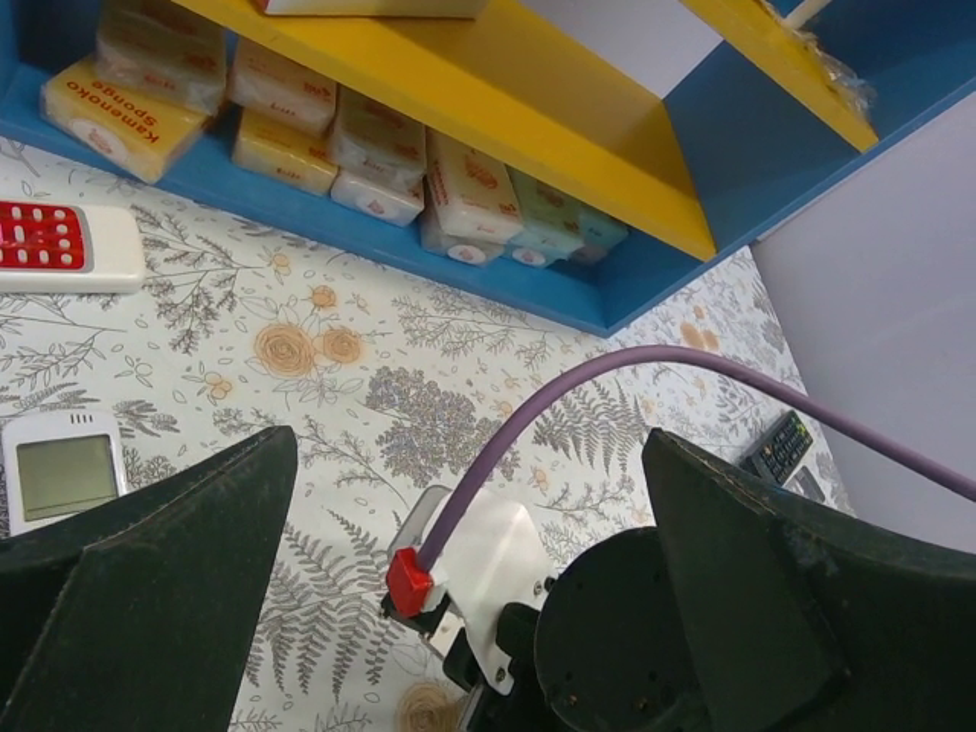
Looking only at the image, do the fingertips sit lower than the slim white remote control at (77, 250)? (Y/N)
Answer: Y
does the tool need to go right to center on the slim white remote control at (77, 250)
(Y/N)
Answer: N
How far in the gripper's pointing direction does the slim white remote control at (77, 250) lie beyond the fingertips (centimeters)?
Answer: about 17.4 cm
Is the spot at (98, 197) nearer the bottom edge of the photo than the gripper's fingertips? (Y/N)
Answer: N
